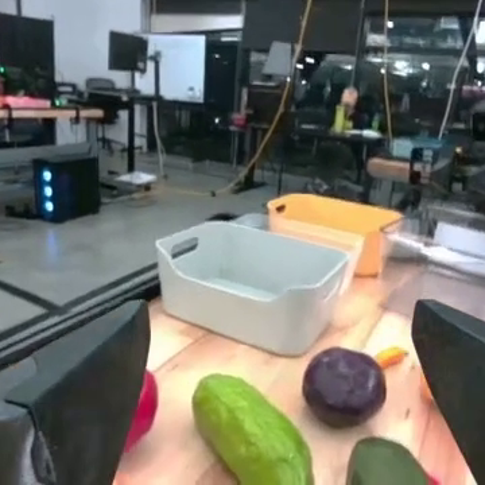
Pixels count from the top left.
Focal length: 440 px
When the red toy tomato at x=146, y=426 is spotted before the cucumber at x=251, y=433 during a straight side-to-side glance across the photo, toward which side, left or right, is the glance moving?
right
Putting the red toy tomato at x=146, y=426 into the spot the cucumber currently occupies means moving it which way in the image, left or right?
right
